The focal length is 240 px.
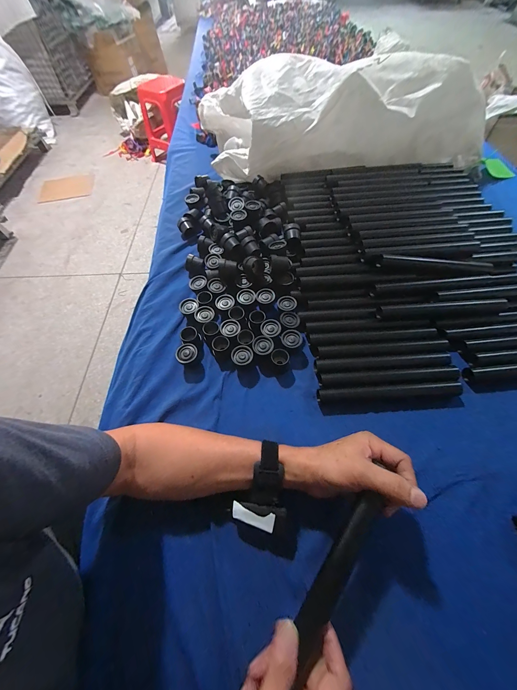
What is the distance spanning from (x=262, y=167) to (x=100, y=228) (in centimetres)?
166.0

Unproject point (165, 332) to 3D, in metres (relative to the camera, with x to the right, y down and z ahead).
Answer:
(-0.174, -0.024, 0.450)

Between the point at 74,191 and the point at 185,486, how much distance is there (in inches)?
107.71

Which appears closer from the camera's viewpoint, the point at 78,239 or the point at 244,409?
the point at 244,409

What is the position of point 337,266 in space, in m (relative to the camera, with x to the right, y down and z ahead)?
(0.158, -0.158, 0.479)

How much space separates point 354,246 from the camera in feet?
1.61

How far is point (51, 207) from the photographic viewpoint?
198.0 cm

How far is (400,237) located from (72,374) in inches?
57.97

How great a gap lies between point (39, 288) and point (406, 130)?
1.98 meters

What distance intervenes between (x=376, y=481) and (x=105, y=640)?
346mm

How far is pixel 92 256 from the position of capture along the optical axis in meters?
1.65

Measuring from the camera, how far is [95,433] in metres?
0.25

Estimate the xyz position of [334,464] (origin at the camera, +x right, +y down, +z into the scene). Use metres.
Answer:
(0.085, 0.133, 0.265)

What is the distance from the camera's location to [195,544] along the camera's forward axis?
1.002ft

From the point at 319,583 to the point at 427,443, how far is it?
241 millimetres

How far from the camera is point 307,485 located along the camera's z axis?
286mm

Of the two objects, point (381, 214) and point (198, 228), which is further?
point (198, 228)

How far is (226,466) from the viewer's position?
0.966ft

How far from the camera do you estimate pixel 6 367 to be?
4.127 ft

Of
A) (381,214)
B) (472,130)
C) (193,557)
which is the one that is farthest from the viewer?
(472,130)

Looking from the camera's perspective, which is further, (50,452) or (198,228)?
(198,228)

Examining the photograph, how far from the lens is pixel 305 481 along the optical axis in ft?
0.92

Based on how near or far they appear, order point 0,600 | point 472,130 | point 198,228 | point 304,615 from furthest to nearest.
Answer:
1. point 472,130
2. point 198,228
3. point 304,615
4. point 0,600
